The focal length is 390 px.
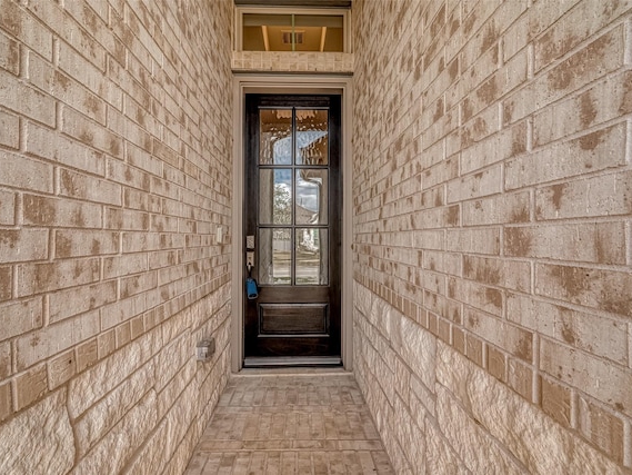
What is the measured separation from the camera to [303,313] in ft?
11.1

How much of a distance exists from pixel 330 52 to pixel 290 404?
2.66 m

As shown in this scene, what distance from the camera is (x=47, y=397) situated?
821mm

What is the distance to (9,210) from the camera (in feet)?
2.35

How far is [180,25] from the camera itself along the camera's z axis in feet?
5.66

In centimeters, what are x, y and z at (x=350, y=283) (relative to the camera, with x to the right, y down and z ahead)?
(28, 37, 314)

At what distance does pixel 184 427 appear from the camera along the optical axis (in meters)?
1.80

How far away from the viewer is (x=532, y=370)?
81 centimetres

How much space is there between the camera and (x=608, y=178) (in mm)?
636

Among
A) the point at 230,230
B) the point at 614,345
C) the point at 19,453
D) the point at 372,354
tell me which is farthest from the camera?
the point at 230,230

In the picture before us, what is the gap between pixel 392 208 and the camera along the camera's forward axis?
1906mm

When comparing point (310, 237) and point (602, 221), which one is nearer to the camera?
point (602, 221)

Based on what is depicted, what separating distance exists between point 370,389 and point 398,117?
1.62 metres

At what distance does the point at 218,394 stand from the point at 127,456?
1.43 metres

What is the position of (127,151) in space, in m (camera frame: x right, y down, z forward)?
(-0.59, -0.27, 1.19)

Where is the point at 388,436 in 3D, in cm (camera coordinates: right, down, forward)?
(36, 101, 197)

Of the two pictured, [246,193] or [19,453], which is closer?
[19,453]

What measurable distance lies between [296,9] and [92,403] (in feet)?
10.3

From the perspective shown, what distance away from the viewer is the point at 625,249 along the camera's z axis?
60cm

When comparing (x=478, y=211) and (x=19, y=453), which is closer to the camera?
(x=19, y=453)

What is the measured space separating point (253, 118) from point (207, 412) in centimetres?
230

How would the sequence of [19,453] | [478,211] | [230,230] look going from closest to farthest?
[19,453]
[478,211]
[230,230]

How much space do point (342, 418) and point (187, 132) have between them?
1858mm
